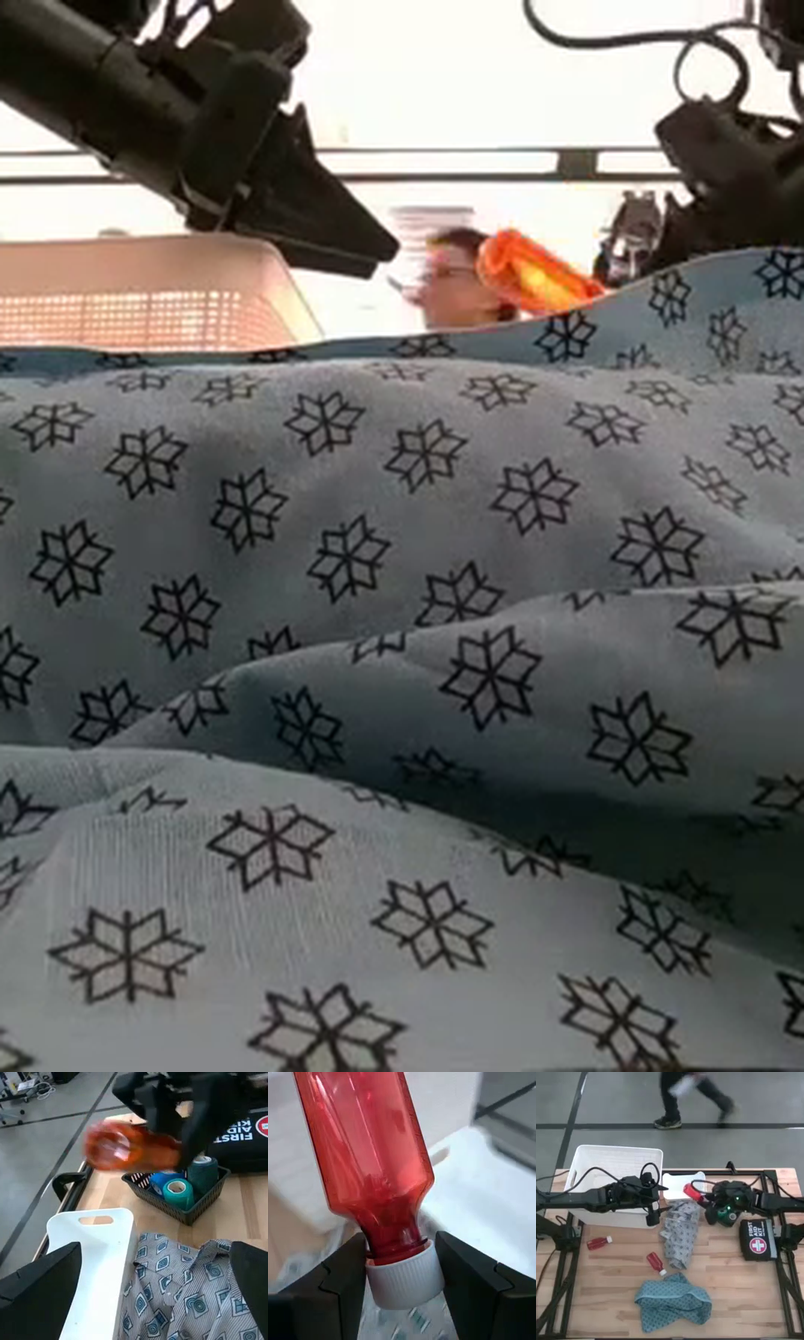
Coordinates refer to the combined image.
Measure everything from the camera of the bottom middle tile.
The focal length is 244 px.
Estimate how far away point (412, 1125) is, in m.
0.094
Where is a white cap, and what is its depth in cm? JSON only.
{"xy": [400, 1282], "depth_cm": 8.4}
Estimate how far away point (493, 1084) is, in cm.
209.4
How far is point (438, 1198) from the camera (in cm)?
34.5
